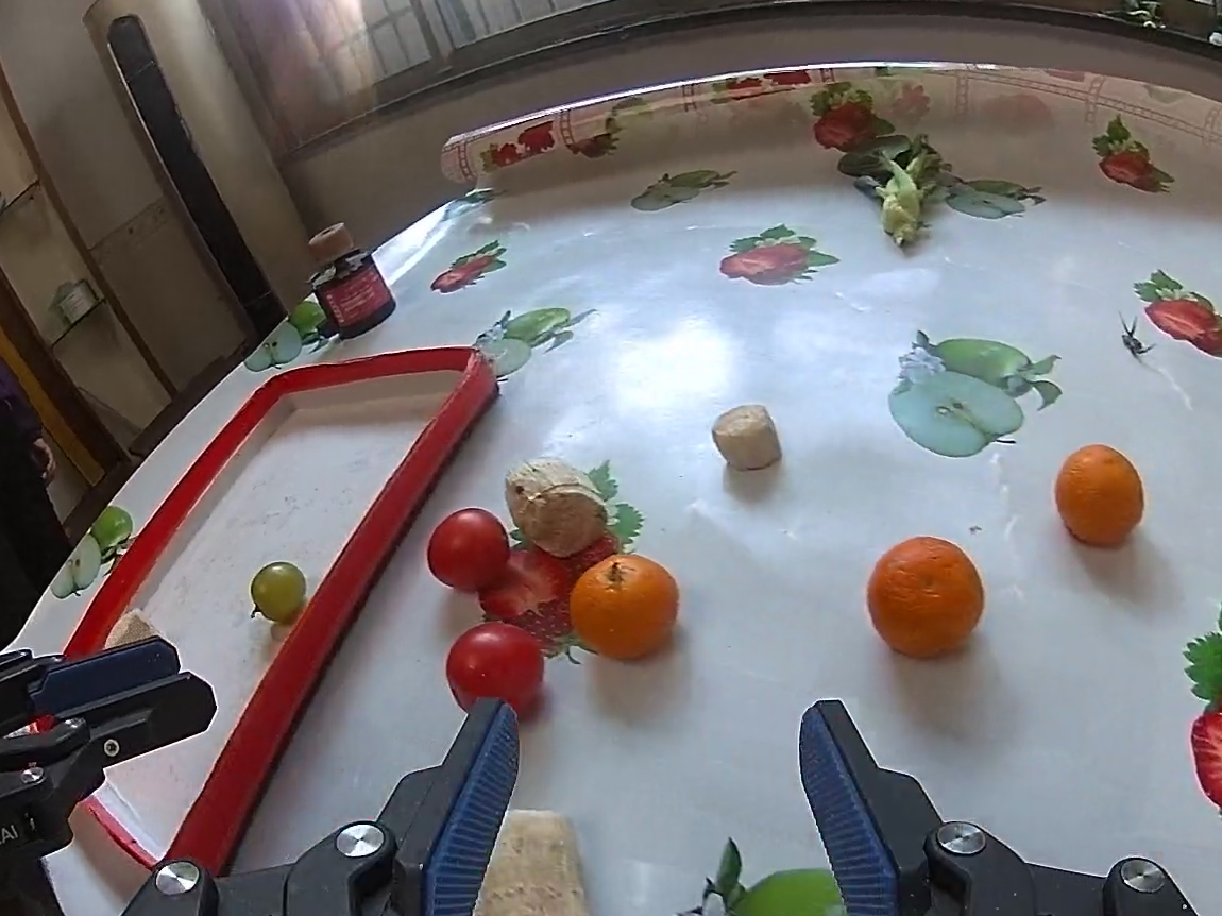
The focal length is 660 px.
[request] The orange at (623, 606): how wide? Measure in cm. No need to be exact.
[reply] Approximately 4 centimeters
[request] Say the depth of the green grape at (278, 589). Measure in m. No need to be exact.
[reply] Approximately 0.26 meters
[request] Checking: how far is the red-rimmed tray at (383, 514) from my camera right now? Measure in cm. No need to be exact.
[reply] Approximately 27 centimeters
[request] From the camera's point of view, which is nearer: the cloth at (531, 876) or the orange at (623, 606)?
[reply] The cloth
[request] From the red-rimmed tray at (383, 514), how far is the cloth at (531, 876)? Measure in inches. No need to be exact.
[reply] Approximately 7 inches
